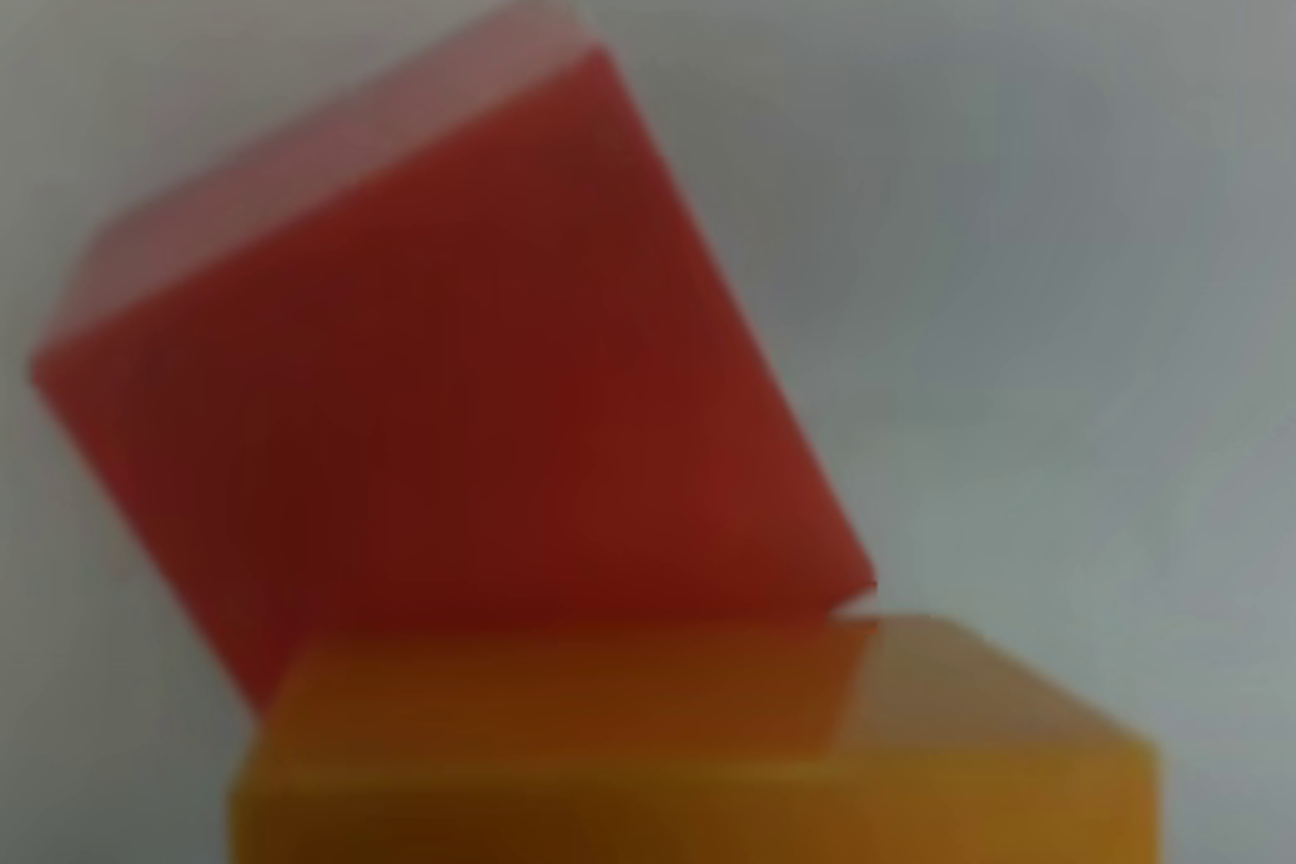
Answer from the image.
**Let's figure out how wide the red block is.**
roughly 4.0 cm

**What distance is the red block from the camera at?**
roughly 12.7 cm

